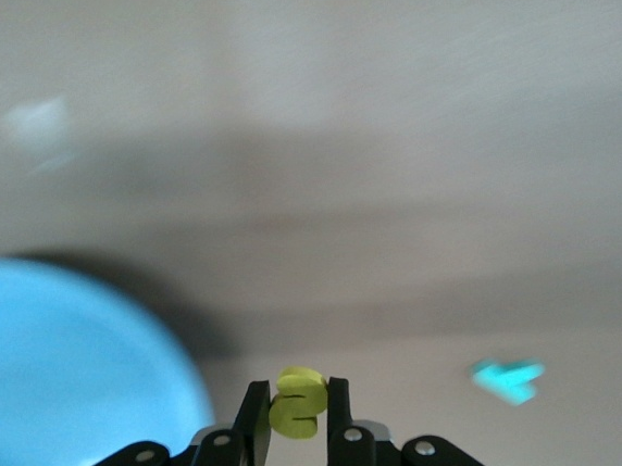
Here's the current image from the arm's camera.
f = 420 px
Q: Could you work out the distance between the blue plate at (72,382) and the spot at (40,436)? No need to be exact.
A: 5 centimetres.
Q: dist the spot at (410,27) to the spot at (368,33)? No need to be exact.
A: 2 centimetres.
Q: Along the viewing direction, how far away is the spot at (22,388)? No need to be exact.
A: 25 centimetres.
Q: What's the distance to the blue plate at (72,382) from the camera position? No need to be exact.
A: 25 centimetres.
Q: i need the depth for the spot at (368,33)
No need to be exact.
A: 19 centimetres.
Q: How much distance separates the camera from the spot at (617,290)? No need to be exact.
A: 22 centimetres.
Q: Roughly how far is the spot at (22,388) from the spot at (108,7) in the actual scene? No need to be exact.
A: 22 centimetres.
